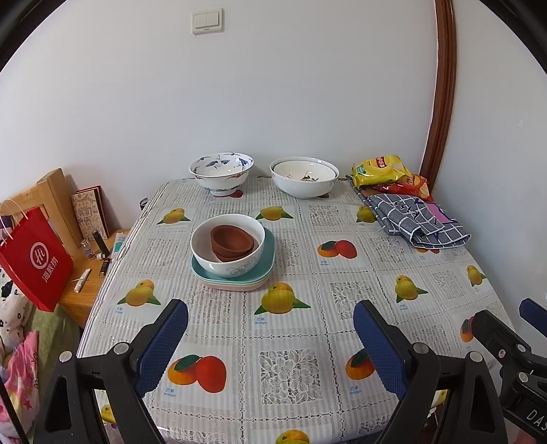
Question: By how much does the camera's distance to the spot at pixel (425, 140) exceed its distance to the spot at pixel (265, 355)?
Answer: 42.1 centimetres

Question: If you measured straight from the spot at pixel (116, 125) to the spot at pixel (249, 272) with a ruler, what would you get?
Answer: 69.2 centimetres

Question: From this vantage point, how far off is the spot at pixel (253, 372)?
Answer: 24.2 centimetres

Question: Tell me how far into the scene the spot at pixel (334, 189) sits, measured from the camera.
Answer: 66.7 centimetres

